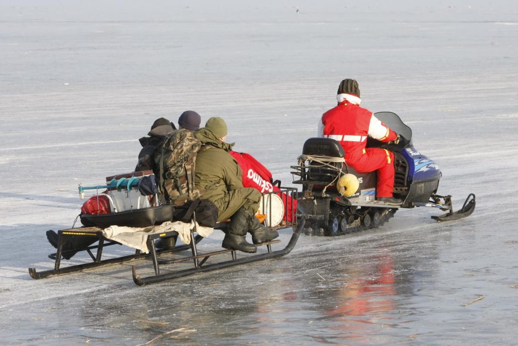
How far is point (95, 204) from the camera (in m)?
13.180
